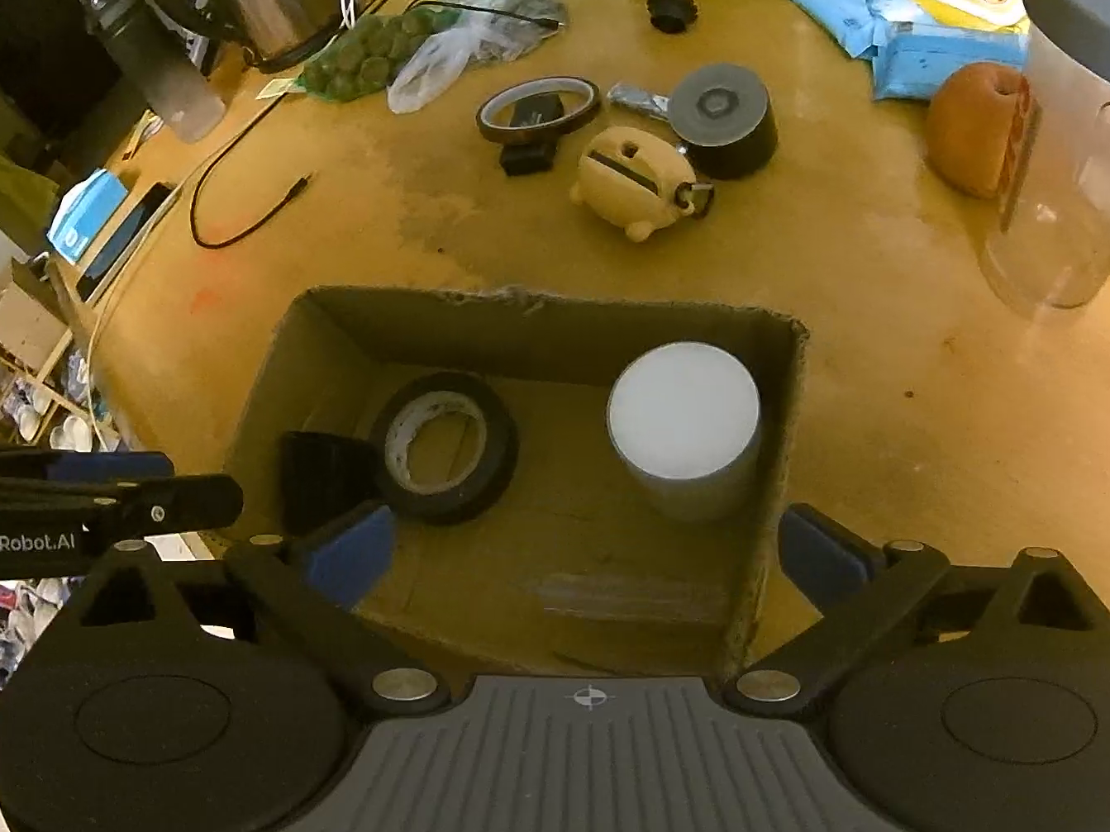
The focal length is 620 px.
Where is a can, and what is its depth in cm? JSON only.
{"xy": [684, 435], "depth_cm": 20.4}
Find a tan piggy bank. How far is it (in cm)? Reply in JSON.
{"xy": [639, 183], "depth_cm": 31.2}
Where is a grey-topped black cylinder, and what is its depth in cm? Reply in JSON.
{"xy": [726, 121], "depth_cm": 31.0}
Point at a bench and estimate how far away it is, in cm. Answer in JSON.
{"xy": [887, 364], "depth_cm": 26.6}
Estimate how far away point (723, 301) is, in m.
0.306
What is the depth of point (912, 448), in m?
0.244
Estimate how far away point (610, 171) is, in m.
0.319
